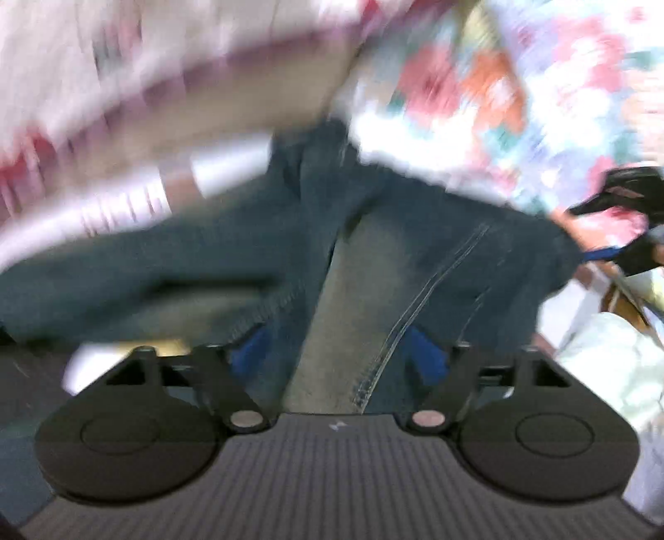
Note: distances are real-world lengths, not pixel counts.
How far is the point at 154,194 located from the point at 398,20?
17.48 inches

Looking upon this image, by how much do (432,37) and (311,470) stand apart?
23.94 inches

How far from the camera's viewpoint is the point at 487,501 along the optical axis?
0.114ft

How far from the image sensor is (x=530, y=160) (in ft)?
1.531

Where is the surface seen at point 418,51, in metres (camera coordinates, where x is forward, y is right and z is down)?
(0.453, 0.151, -0.369)

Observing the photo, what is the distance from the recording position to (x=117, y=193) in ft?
1.031

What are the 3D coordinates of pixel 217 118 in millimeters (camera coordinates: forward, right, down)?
(404, -173, -207)

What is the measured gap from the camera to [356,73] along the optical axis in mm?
463

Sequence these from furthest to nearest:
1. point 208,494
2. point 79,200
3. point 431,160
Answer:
1. point 431,160
2. point 79,200
3. point 208,494

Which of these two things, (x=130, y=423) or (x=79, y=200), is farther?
(x=79, y=200)

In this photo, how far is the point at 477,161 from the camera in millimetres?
456

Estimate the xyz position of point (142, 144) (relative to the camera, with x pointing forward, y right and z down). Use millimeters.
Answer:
(358, -272, -161)

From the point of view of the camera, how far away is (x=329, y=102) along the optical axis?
49.4cm

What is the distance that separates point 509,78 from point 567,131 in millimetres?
147

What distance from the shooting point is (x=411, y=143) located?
18.96 inches

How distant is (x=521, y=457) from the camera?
0.140ft

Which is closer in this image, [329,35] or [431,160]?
[329,35]

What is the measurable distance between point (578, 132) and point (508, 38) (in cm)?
20.7

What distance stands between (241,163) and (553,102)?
54.3 cm

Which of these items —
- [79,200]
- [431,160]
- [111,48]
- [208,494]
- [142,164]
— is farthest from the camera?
[431,160]

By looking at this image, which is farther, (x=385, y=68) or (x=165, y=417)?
(x=385, y=68)

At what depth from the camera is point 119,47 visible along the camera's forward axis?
24.0 centimetres

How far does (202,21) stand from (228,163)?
0.201 meters
